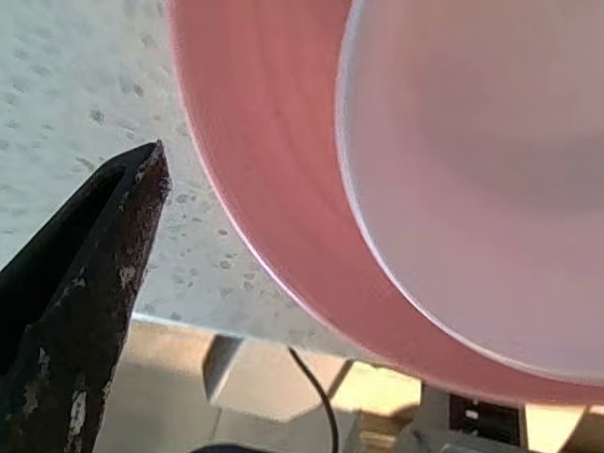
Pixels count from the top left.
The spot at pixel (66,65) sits 6.5 in from the camera.
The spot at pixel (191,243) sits 7.5 in from the camera.
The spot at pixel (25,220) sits 7.4 in from the camera.
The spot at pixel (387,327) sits 6.6 in from the camera.
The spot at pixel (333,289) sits 6.4 in from the camera.
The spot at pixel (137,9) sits 6.2 in from the camera.
